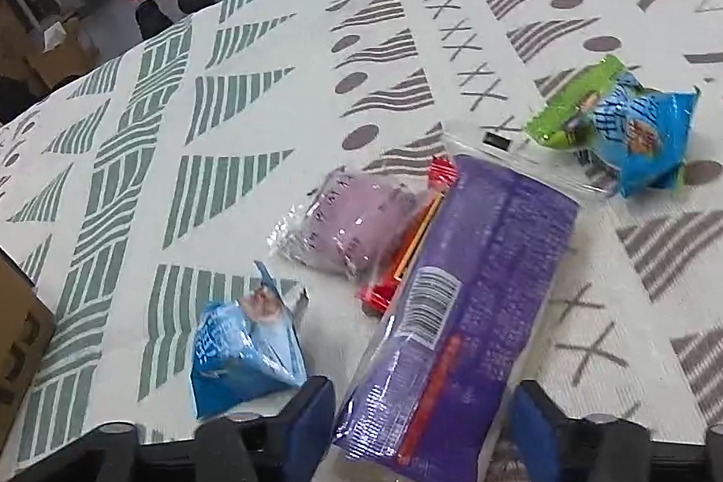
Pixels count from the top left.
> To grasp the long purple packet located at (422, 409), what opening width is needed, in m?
Somewhere near 0.034 m.
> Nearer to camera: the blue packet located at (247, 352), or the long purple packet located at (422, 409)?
That's the long purple packet.
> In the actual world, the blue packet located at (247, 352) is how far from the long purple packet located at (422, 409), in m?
Approximately 0.072 m.
